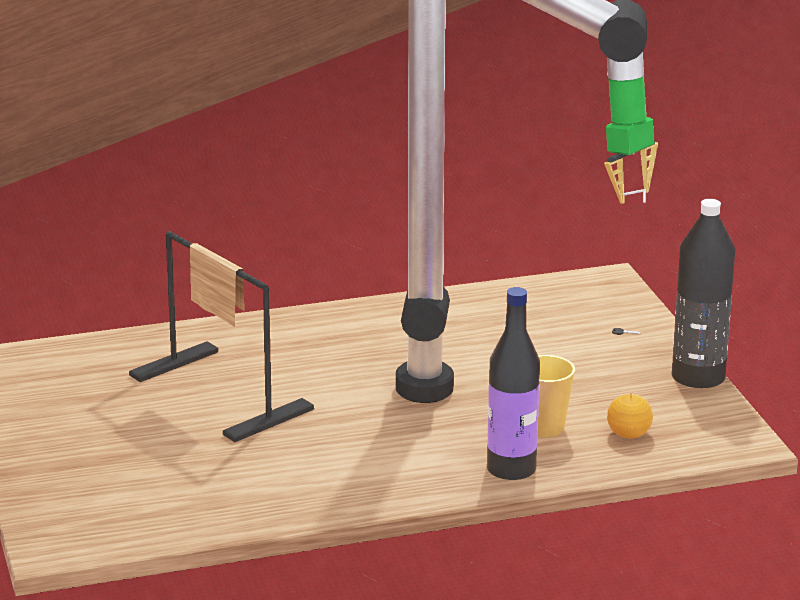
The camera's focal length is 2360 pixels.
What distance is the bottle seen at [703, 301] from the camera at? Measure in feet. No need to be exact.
About 12 feet

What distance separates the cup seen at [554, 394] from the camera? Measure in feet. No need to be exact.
About 12 feet

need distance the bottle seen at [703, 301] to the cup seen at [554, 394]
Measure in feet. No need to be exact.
About 1 foot

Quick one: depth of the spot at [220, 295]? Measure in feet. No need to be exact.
About 12 feet

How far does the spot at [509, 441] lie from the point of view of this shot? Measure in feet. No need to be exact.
About 12 feet

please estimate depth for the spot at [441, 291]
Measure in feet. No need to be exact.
About 12 feet

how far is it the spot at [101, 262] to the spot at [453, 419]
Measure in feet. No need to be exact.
About 8 feet

